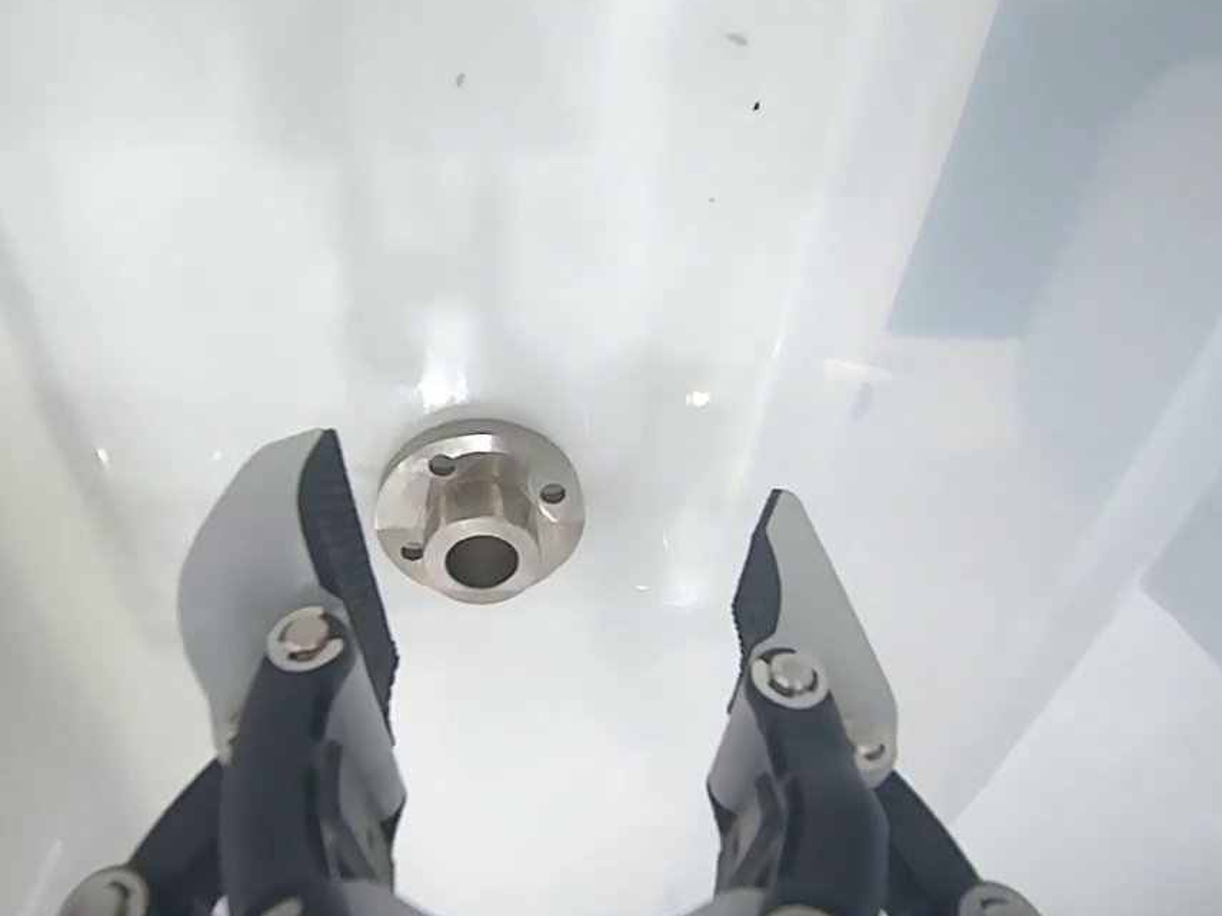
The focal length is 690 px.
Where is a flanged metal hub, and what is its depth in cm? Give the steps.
Location: (480, 513)
Opposite edges: (388, 462), (571, 554)
Size in the image = √((571 - 388)² + (554 - 462)²) = 205 px
Physical size ≈ 5.3 cm
Distance from the camera = focal length × physical size / size in the image = 690 × 5.3 / 205 = 17.8 cm
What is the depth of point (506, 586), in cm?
17.7
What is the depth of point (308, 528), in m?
0.103
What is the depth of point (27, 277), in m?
0.141
